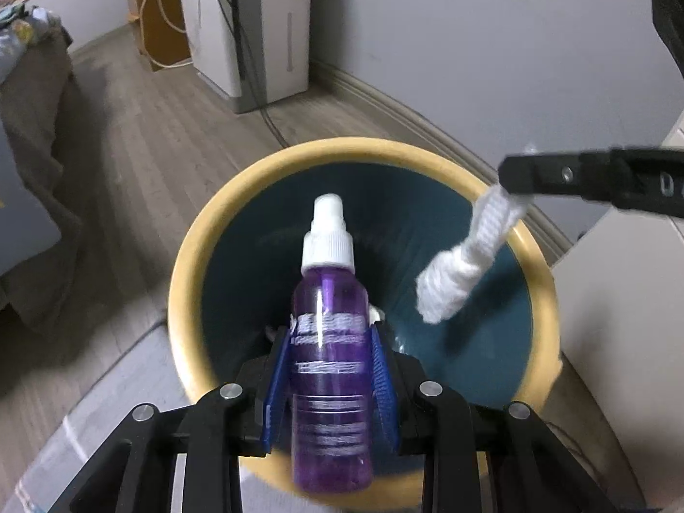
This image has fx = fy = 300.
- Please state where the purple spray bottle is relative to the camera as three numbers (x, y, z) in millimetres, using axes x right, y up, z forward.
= (-1, -42, 95)
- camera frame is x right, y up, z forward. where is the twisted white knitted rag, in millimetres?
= (75, 6, 141)
